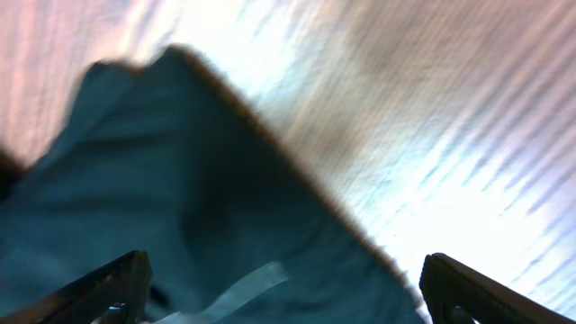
Relative to the jaws, the side-to-side position of the crumpled black garment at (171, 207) is 62 mm left.
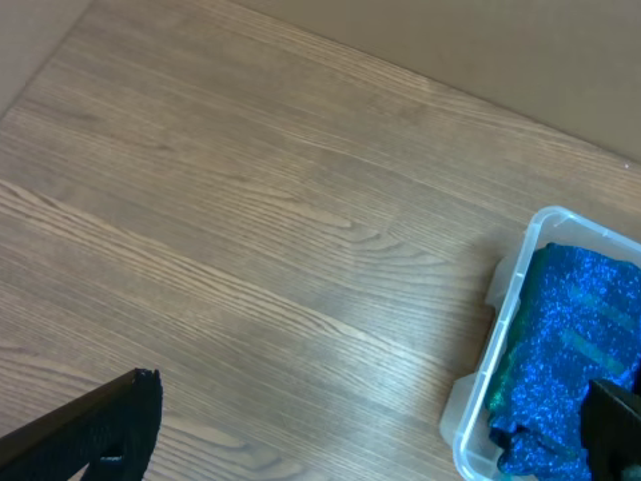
Relative to the jaws, the side-to-side position of the container at (502, 324) is 125 mm right.
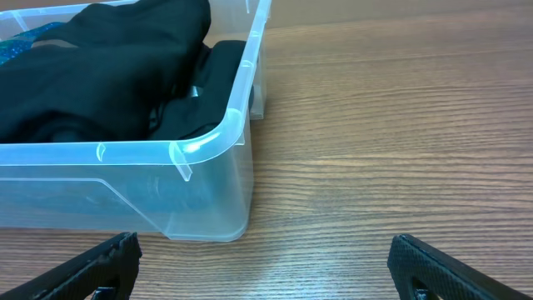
Relative to the jaws, the side-to-side position of the black cloth at (109, 67) is 117 mm left.
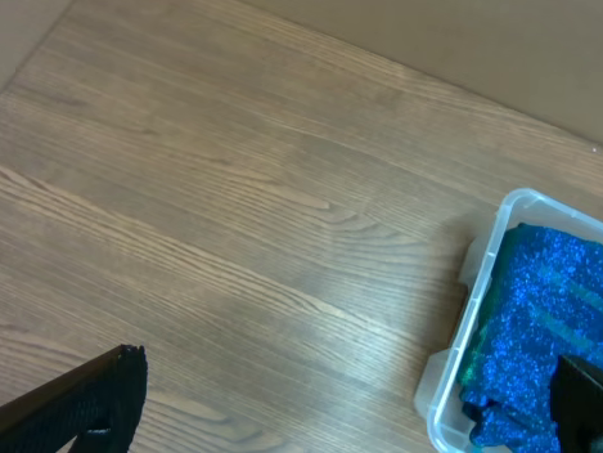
Relative to the jaws, the side-to-side position of the container at (480, 268) is 136 mm right.
